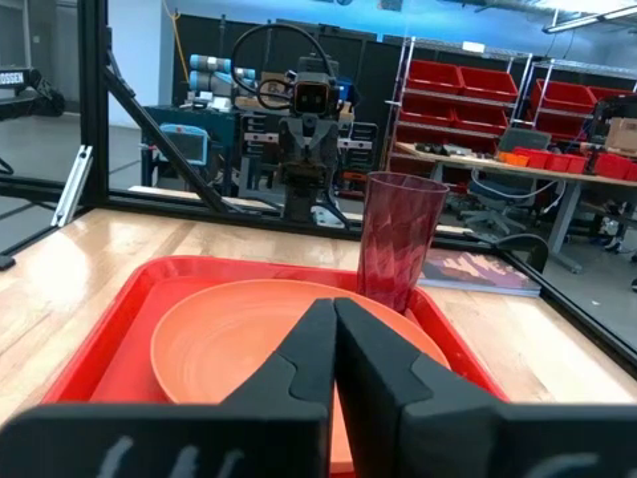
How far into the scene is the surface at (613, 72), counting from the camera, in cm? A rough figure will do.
387
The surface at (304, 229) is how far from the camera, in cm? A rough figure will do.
73
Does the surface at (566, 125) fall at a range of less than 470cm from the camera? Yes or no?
yes
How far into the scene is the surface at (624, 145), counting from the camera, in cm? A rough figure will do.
340
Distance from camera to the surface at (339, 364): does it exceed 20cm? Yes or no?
no
